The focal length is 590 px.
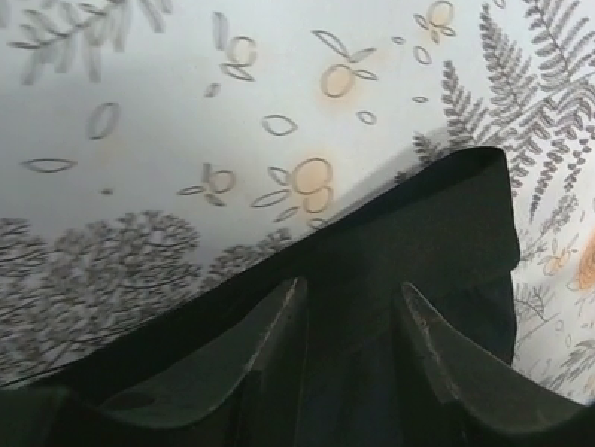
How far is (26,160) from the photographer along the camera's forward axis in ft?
0.348

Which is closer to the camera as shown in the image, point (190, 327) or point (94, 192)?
point (94, 192)

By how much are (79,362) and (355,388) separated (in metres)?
0.086

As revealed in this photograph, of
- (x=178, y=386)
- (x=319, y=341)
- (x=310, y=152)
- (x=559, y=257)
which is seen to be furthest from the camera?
(x=559, y=257)

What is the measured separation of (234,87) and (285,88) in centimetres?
1.2

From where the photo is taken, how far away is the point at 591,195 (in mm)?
238

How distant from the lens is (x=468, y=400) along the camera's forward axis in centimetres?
7.2

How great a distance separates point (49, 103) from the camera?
10.4 cm

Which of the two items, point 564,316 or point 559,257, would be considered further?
point 564,316

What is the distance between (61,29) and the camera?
0.327ft

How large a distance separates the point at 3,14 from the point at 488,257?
0.139 metres

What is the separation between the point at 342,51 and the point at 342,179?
3.3 centimetres

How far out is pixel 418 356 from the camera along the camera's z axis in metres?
0.094

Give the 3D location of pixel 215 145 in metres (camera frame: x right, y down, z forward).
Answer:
(-0.017, -0.017, 0.126)

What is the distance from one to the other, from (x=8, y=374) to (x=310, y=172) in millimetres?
78

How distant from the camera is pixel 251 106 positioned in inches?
4.97

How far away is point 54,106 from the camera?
0.105 m

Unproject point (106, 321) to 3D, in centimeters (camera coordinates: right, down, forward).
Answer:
(-4.1, 2.1, 13.1)

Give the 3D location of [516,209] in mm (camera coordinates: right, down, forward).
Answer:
(80, -5, 208)

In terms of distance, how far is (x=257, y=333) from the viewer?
10.5 centimetres

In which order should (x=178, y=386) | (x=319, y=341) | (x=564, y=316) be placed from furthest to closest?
(x=564, y=316) > (x=319, y=341) > (x=178, y=386)

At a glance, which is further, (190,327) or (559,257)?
(559,257)

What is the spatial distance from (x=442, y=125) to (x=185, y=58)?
0.080 meters
